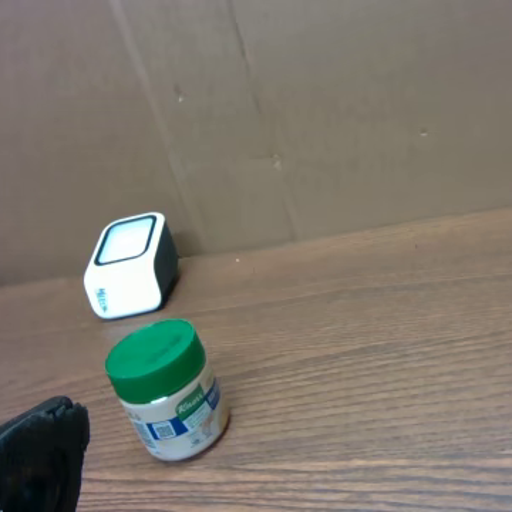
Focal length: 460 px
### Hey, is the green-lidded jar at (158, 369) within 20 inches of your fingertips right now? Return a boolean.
true

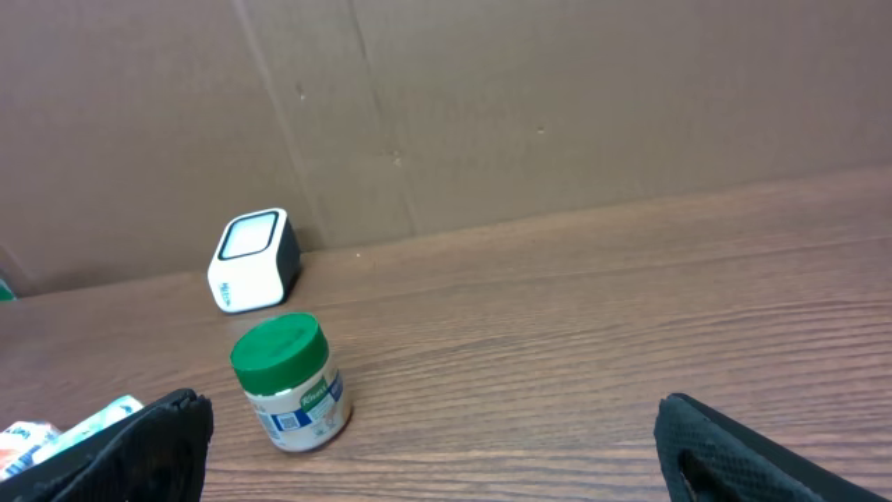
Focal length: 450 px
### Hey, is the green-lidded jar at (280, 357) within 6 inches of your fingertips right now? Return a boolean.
false

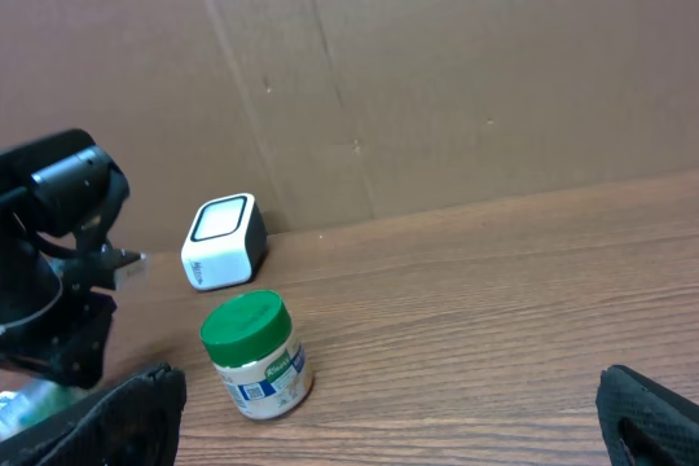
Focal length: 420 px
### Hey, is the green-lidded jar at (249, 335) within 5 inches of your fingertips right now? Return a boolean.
false

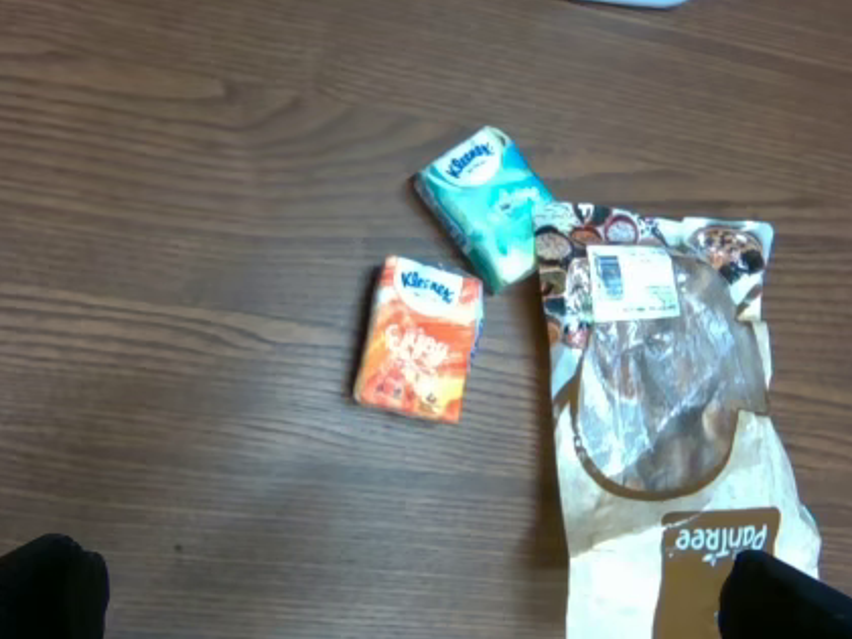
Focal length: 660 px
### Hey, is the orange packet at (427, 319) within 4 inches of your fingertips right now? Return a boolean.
false

